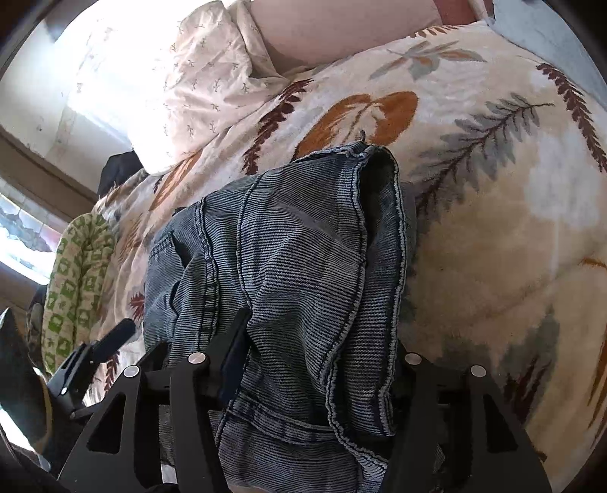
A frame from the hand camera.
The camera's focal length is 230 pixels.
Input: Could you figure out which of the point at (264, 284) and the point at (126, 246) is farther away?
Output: point at (126, 246)
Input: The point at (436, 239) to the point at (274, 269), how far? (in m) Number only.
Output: 0.094
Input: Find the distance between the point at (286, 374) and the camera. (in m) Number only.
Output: 0.091
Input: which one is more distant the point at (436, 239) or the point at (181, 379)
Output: point at (436, 239)
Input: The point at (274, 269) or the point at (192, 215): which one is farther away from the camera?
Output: point at (192, 215)
